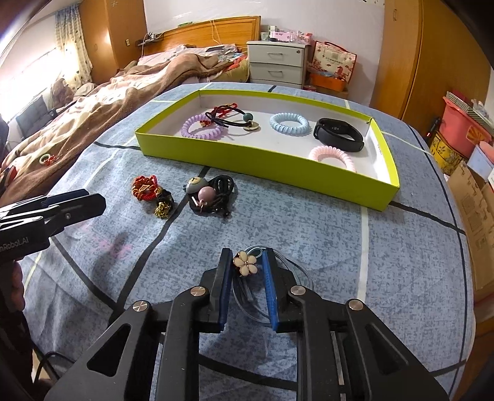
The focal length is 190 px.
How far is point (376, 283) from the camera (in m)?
0.106
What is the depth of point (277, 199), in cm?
15.6
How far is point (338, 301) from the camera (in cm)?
10.3
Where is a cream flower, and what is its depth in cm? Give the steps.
Position in the image: (246, 262)
Endpoints: (238, 268), (255, 257)
Size in the image = sqrt((255 - 238)^2 + (268 - 257)^2) = 20 px
Real size: about 1.2 cm
Depth = focal length * real size / size in the image = 190 * 1.2 / 20 = 11.4 cm
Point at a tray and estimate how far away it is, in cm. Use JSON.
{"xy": [268, 153], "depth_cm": 14.5}
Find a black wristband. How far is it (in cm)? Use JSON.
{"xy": [330, 138], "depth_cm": 19.0}
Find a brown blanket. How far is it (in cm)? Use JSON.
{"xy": [165, 78], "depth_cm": 64.1}
